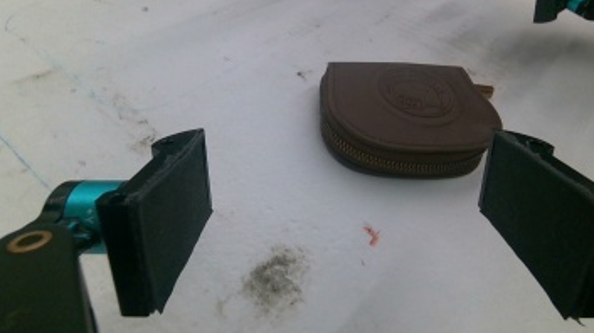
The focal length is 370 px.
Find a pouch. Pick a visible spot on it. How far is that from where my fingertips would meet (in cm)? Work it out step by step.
Where the fingertips would meet: pixel (346, 166), depth ~ 11.2 cm
Pouch: pixel (408, 118), depth ~ 20.9 cm
Ahead = object depth - fingertip depth = 20.9 - 11.2 = 9.7 cm
Right of the fingertips ~ 4.5 cm
Down from the fingertips ~ -2.2 cm
Distance = sqrt(ahead**2 + right**2 + down**2) = sqrt(9.7**2 + 4.5**2 + (-2.2)**2) = 10.9 cm
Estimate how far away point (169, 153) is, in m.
0.086
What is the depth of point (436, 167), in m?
0.206
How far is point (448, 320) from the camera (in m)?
0.158
